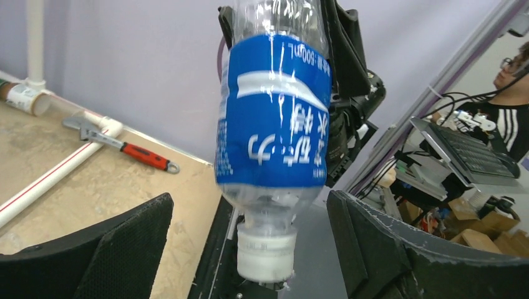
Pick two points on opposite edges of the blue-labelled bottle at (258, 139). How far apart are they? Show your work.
Physical span ≈ 5.5 cm
Endpoints: (217, 137), (326, 143)
Apparent span = √((326 − 217)² + (143 − 137)²) = 109 px
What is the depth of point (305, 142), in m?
0.123
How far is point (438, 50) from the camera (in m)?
0.565
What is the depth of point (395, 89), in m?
0.619
